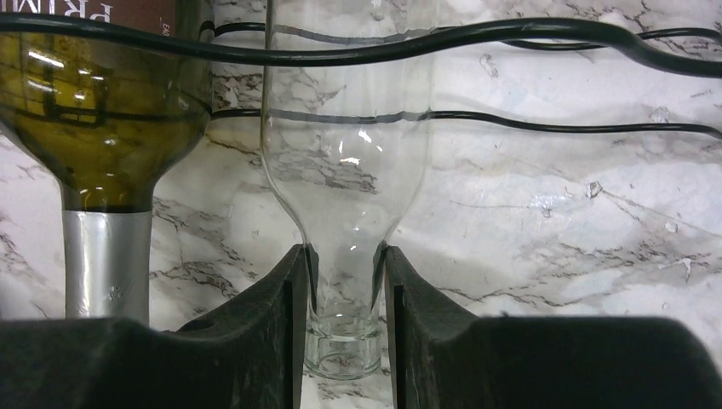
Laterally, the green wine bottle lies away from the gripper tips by 8 cm left.
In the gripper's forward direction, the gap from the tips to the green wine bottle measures 2 cm.
